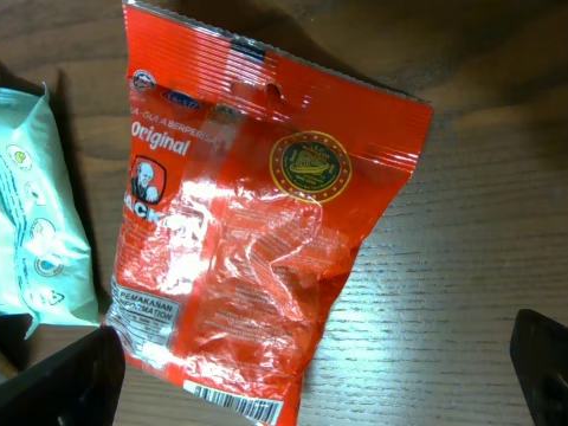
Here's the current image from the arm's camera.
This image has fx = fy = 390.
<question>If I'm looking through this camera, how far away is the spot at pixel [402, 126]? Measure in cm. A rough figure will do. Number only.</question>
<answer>14</answer>
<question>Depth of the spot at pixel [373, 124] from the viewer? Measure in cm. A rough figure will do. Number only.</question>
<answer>14</answer>
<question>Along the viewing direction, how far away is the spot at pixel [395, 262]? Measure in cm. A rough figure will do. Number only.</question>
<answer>16</answer>
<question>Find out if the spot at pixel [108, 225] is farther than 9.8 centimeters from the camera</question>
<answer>Yes.</answer>
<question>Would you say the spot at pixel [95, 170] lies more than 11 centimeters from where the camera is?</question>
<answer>Yes.</answer>
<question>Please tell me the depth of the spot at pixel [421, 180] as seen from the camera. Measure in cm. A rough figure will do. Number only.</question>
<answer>15</answer>
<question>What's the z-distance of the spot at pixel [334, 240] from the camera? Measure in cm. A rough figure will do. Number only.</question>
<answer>14</answer>
